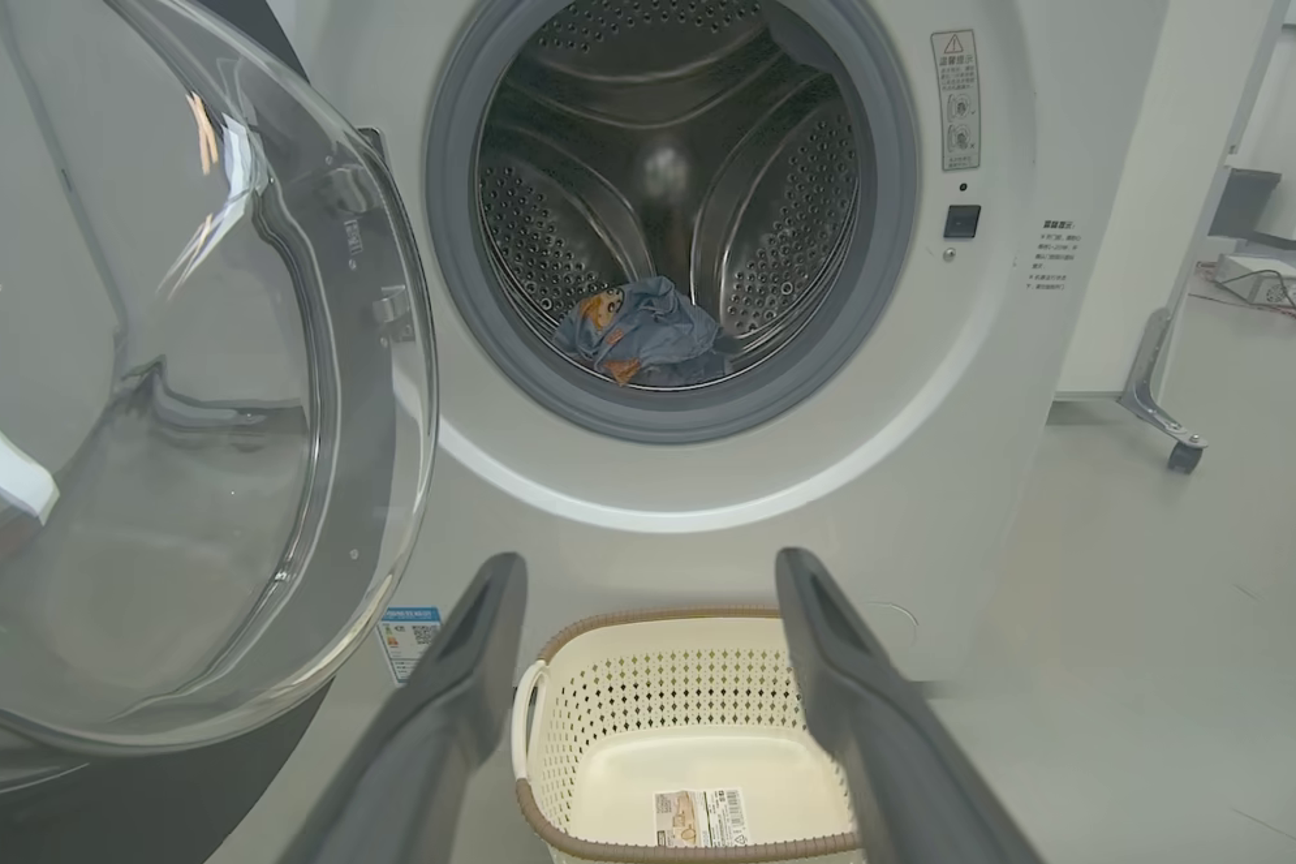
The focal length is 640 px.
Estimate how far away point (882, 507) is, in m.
0.51
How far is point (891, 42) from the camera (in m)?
0.35
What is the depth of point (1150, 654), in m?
0.67
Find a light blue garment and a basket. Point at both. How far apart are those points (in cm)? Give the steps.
Light blue garment: pixel (636, 334), depth ≈ 45.4 cm
Basket: pixel (671, 760), depth ≈ 57.9 cm
Offset across the image ≈ 36.6 cm
Depth offset = 57.9 − 45.4 = 12.5 cm
Straight-line distance = √(offset across the image² + depth offset²) = √(36.6² + 12.5²) = 38.7 cm
